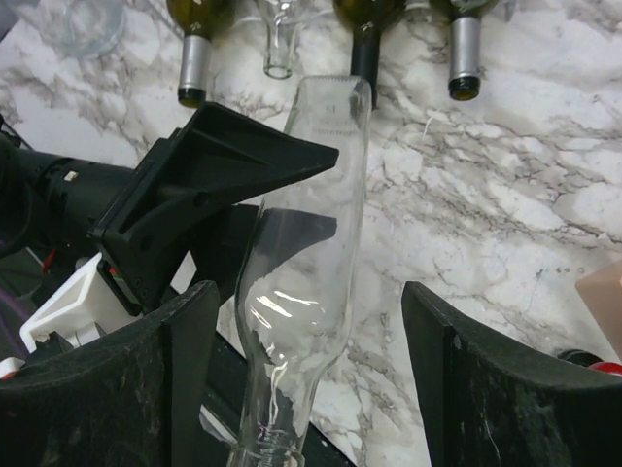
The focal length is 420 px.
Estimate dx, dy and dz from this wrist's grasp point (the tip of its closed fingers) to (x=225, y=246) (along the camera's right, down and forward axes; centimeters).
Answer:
(-5.5, -1.1, 12.4)

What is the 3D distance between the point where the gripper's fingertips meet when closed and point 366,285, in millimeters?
274

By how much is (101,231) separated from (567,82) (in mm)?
429

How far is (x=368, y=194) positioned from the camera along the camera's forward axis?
429 mm

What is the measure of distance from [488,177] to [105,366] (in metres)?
0.40

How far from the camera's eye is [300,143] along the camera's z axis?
0.24 m

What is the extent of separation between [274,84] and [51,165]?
0.29 metres

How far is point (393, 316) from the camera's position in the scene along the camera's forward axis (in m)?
0.41

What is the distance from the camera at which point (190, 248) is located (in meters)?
0.27

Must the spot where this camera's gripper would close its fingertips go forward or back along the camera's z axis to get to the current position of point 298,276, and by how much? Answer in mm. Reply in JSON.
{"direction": "forward", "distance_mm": 56}

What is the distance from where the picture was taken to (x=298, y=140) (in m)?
0.24

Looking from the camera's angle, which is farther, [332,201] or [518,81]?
[518,81]

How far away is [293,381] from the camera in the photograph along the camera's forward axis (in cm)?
19.3

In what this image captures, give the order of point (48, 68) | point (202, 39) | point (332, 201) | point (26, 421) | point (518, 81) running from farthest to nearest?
point (48, 68) → point (202, 39) → point (518, 81) → point (332, 201) → point (26, 421)

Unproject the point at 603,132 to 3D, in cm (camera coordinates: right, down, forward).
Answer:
(27.6, -9.5, 38.5)

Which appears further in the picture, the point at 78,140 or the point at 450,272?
the point at 78,140

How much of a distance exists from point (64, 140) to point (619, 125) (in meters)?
0.61

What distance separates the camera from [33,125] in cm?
54.7

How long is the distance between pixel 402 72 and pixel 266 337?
34.9cm

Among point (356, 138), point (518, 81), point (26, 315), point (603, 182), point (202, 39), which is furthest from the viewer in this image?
point (26, 315)

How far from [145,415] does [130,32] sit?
1.847 feet

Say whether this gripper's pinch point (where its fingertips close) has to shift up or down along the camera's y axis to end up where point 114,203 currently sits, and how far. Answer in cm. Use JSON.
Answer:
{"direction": "up", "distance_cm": 3.3}

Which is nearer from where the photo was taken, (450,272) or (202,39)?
(450,272)

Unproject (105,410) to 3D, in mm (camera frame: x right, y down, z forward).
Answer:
(-36, 31, 74)

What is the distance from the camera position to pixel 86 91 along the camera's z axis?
536mm

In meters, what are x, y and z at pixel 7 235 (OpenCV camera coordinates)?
(-0.168, 0.001, 0.237)

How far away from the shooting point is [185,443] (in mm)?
114
